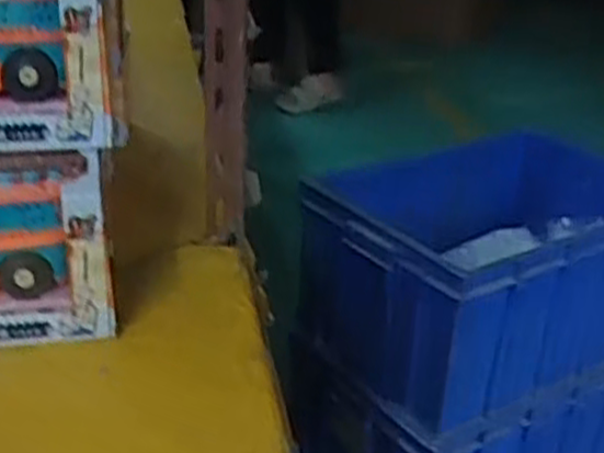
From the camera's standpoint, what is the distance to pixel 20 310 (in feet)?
2.007

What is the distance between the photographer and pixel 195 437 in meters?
0.553

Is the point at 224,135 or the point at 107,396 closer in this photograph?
the point at 107,396

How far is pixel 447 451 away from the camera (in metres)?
1.275

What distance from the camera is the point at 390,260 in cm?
122.3

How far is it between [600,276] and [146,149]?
0.667 meters

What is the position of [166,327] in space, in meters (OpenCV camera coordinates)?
(-0.103, 0.076, 0.655)

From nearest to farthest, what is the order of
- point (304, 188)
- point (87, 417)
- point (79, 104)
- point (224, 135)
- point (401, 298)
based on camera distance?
point (87, 417)
point (79, 104)
point (224, 135)
point (401, 298)
point (304, 188)

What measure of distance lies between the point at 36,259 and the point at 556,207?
46.91 inches

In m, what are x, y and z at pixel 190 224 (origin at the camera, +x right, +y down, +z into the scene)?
(-0.103, -0.002, 0.799)

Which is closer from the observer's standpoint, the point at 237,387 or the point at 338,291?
the point at 237,387

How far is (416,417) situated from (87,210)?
0.783 m

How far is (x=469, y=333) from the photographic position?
117.4 centimetres

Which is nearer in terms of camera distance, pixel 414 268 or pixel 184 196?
pixel 184 196

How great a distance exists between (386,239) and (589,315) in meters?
0.323

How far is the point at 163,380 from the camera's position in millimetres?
597

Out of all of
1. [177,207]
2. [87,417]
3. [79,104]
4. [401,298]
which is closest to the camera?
[87,417]

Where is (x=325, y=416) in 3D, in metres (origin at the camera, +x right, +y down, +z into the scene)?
(0.035, 0.295, 1.363)

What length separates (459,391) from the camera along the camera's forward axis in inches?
48.36

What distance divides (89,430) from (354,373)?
2.556ft

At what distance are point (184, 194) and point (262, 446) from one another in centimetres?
38.4

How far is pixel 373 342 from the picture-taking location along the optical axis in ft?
4.054

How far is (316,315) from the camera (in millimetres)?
1422
